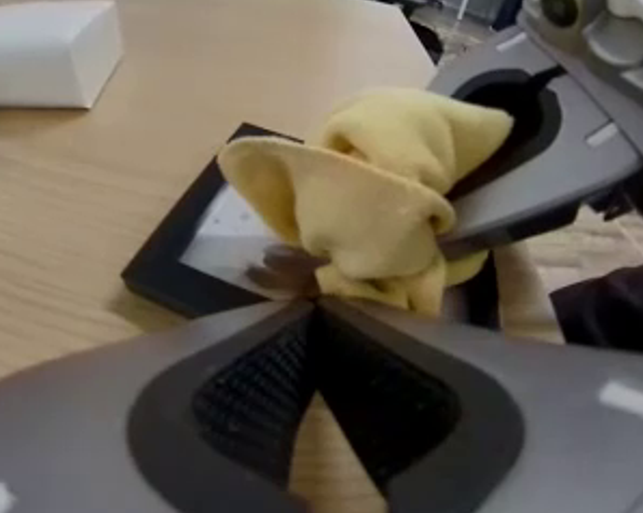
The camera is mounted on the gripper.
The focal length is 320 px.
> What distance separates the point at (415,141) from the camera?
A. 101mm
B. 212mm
A
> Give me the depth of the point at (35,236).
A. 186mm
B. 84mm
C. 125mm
C
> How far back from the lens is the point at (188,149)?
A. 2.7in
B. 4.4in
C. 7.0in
C
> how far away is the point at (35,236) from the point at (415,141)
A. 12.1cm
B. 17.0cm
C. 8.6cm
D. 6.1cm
B
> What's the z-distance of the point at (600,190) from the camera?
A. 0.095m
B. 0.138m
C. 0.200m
A
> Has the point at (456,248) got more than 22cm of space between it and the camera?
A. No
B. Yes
A
